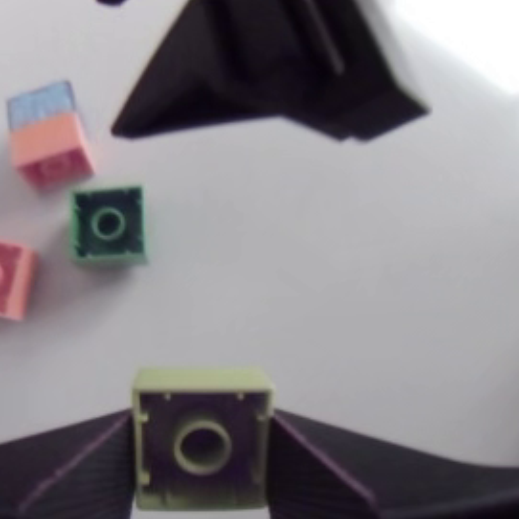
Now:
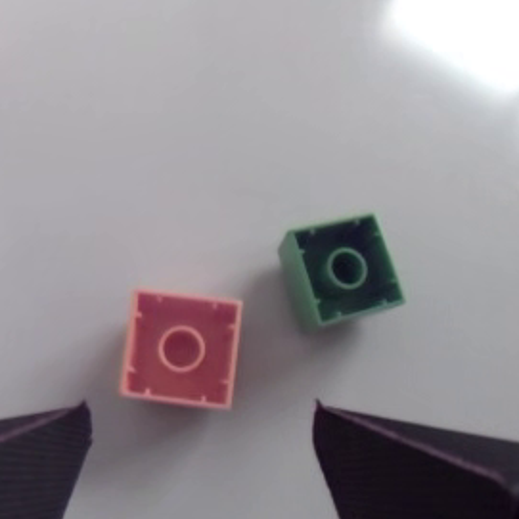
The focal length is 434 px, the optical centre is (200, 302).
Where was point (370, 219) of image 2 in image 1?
[138, 189]
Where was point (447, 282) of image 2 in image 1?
[225, 243]
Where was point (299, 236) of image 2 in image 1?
[79, 198]
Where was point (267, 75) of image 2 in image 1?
[110, 70]
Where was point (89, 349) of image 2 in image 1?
out of view
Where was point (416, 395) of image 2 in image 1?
[176, 333]
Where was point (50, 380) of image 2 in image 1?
out of view
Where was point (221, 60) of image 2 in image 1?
[78, 58]
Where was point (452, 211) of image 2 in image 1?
[249, 183]
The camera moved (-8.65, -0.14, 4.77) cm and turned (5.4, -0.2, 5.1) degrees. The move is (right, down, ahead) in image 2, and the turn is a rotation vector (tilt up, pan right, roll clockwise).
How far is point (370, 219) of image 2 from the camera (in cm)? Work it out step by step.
Match in image 1: (138, 189)
Lens distortion: too large to triangulate
Depth by eye ~ 13.3 cm
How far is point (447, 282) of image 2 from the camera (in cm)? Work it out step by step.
Match in image 1: (225, 243)
Lens distortion: too large to triangulate
Depth by eye ~ 15.1 cm
